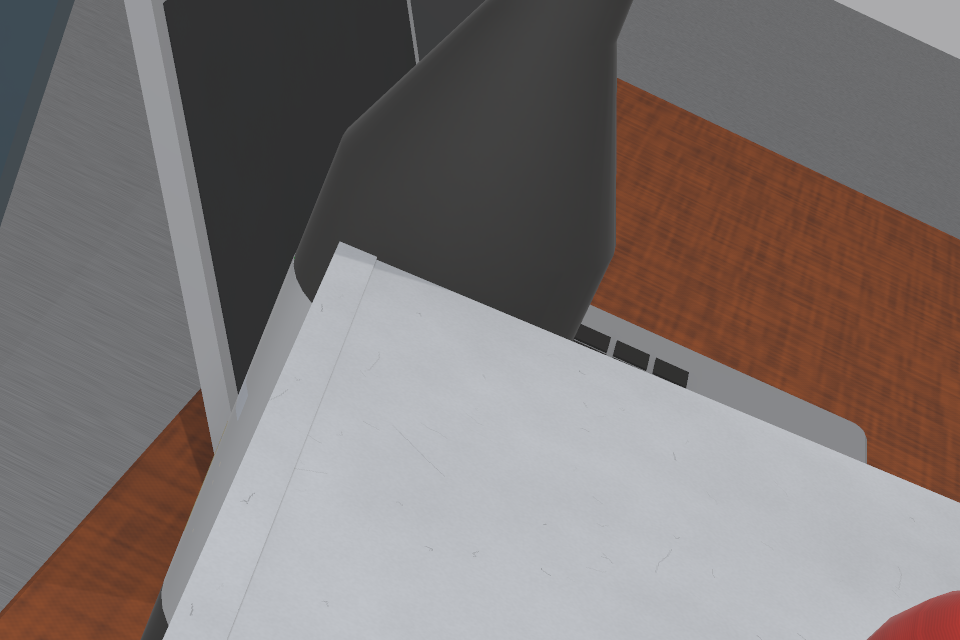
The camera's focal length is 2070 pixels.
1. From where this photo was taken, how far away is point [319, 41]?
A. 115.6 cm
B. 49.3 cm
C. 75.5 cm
C
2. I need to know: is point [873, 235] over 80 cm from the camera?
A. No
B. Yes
B
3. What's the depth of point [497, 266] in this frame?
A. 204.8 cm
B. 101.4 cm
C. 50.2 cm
C
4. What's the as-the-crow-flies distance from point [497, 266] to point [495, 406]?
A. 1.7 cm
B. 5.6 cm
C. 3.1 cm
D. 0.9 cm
B
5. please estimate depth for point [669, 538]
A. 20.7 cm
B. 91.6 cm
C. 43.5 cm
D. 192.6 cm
C
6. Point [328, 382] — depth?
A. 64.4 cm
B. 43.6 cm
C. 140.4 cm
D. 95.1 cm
B
